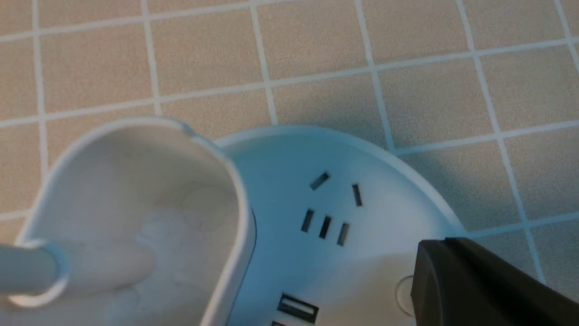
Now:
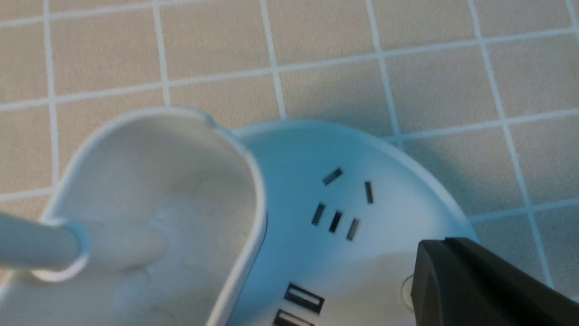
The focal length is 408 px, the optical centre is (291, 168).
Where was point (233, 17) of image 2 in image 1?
[225, 32]
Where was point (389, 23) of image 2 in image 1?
[382, 36]
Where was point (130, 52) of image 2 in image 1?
[121, 68]
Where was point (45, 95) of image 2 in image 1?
[35, 112]
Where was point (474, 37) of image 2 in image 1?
[467, 49]
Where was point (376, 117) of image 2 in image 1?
[369, 131]
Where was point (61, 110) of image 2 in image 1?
[51, 128]
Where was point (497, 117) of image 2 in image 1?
[492, 131]
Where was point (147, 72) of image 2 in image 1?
[138, 88]
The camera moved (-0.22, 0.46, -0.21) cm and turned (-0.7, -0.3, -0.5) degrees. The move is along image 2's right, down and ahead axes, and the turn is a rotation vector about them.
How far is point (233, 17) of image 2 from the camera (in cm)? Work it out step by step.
In image 1: (225, 32)
Lens distortion: small
Without the rotation = (225, 32) rotated by (0.7, 0.3, 0.5) degrees = (228, 26)
Parallax in y = 26 − 17 = 9 px, too small to triangulate
Depth ≈ 18.5 cm
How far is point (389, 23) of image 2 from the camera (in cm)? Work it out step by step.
In image 1: (382, 36)
Lens distortion: small
Without the rotation = (382, 36) rotated by (0.7, 0.3, 0.5) degrees = (386, 31)
Parallax in y = 31 − 23 = 8 px, too small to triangulate
Depth ≈ 18.7 cm
